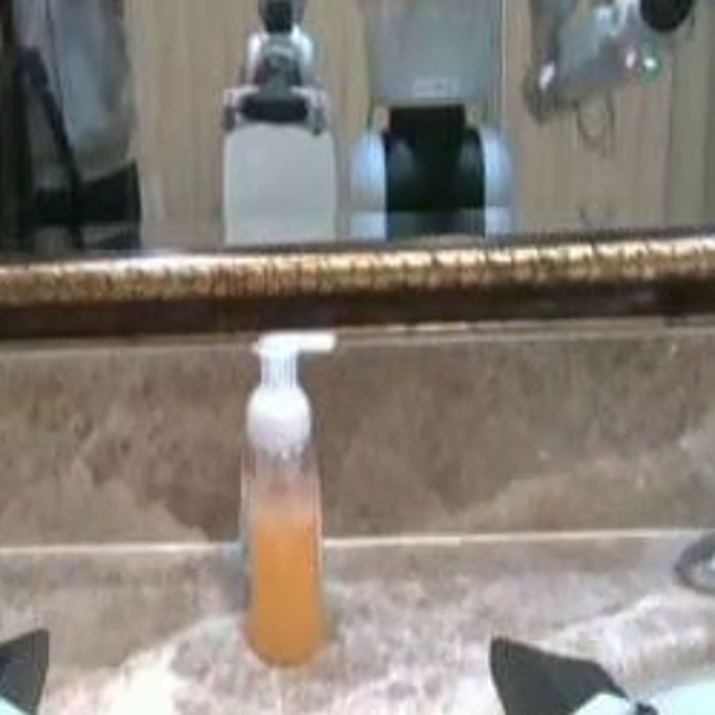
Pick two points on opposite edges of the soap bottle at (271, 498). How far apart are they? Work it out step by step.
Real size: about 4.9 cm
Edges: (243, 497), (320, 500)
Size in the image = sqrt((320 - 243)^2 + (500 - 497)^2) = 77 px
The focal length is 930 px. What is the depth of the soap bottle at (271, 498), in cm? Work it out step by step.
Depth = focal length * real size / size in the image = 930 * 4.9 / 77 = 59.2 cm
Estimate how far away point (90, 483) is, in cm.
72.3
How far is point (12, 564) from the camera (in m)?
0.720
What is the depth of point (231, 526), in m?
0.721
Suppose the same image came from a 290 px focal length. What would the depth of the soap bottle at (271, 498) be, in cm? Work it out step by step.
Depth = focal length * real size / size in the image = 290 * 4.9 / 77 = 18.5 cm
